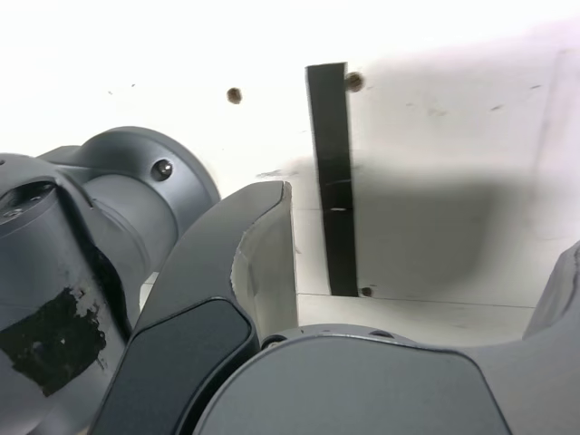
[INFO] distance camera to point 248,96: 19 centimeters.
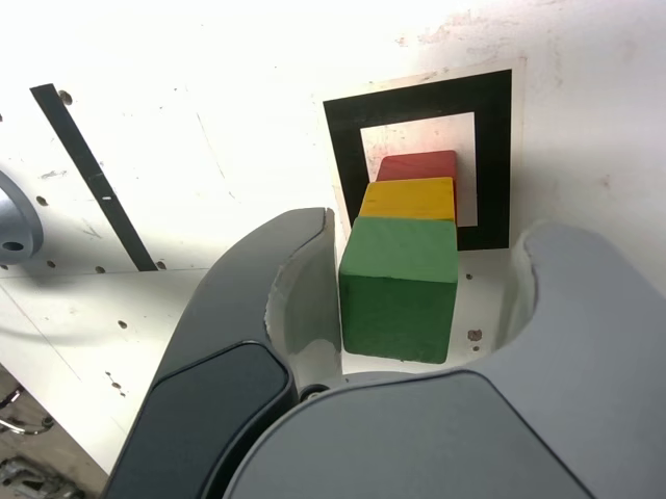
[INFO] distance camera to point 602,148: 21 centimeters.
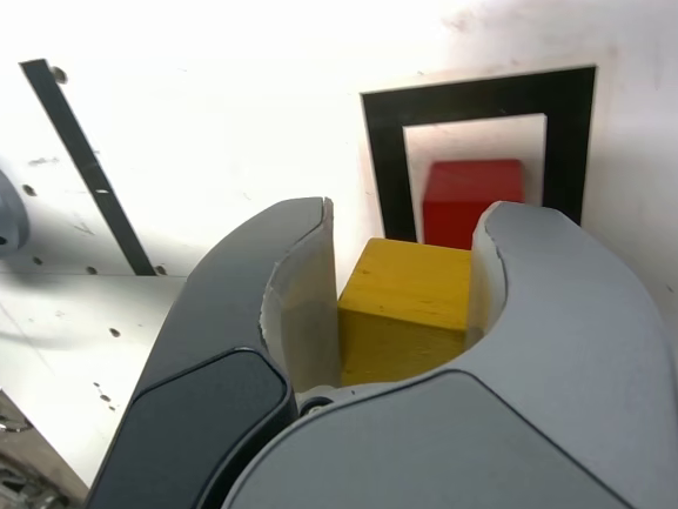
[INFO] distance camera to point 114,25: 22 centimeters.
